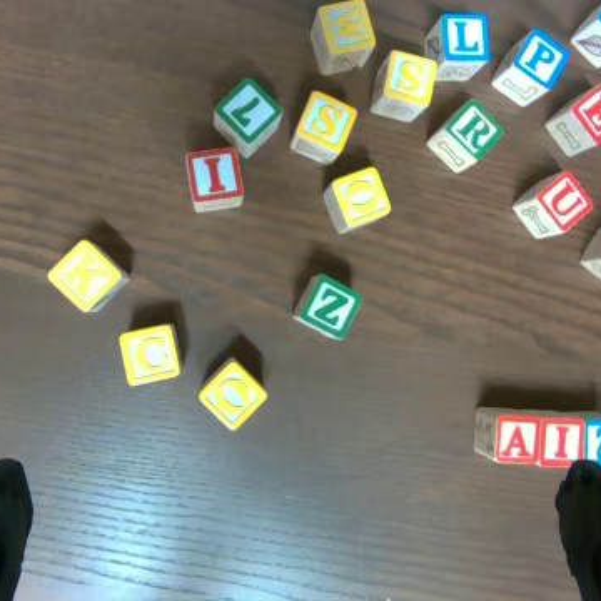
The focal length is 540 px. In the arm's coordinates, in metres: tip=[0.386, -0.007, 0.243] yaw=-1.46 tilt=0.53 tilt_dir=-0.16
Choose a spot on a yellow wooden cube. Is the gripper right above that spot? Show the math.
Yellow wooden cube: at (231, 394)
Spot straight below the gripper: (229, 377)
Error right in the image ≈ 0.001 m
Error up in the image ≈ -0.009 m
Image right, in the arm's axes = (cos(yaw), sin(yaw)) = (cos(-1.46), sin(-1.46)) = (0.111, -0.994)
Image up, in the arm's axes = (-sin(yaw), cos(yaw)) = (0.994, 0.111)
Move = error right × image right + error up × image up = 0.001 × (0.111, -0.994) + (-0.009) × (0.994, 0.111) = (-0.009, -0.002) m
New position = tip + move = (0.386, -0.007) + (-0.009, -0.002) = (0.377, -0.009) m
Length of the move = √((-0.009)² + (-0.002)²) = 0.009 m
Lined up (within 0.02 m)? 0.009 < 0.02, so yes
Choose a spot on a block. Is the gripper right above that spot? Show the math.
Block: at (87, 276)
Spot straight below the gripper: (229, 377)
Error right in the image ≈ -0.080 m
Error up in the image ≈ 0.057 m
Image right, in the arm's axes = (cos(yaw), sin(yaw)) = (cos(-1.46), sin(-1.46)) = (0.111, -0.994)
Image up, in the arm's axes = (-sin(yaw), cos(yaw)) = (0.994, 0.111)
Move = error right × image right + error up × image up = -0.080 × (0.111, -0.994) + 0.057 × (0.994, 0.111) = (0.048, 0.086) m
New position = tip + move = (0.386, -0.007) + (0.048, 0.086) = (0.434, 0.079) m
Length of the move = √(0.048² + 0.086²) = 0.098 m
Lined up (within 0.02 m)? 0.098 ≥ 0.02, so no
